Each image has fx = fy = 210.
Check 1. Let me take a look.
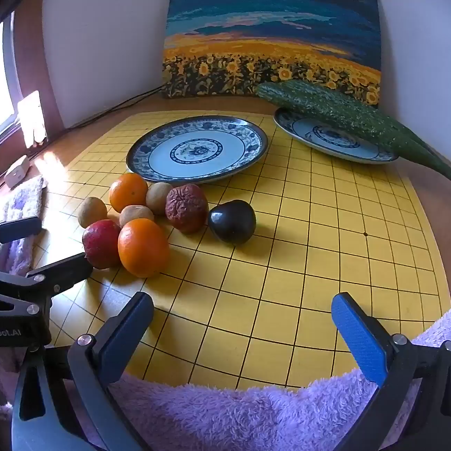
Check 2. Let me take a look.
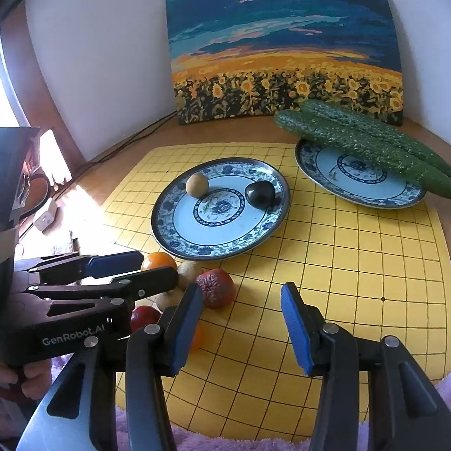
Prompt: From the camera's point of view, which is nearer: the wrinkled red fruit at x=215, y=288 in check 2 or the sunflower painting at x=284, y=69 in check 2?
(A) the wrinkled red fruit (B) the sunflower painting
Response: (A) the wrinkled red fruit

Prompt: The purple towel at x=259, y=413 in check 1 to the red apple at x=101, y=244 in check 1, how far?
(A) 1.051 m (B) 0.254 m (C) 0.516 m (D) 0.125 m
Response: (D) 0.125 m

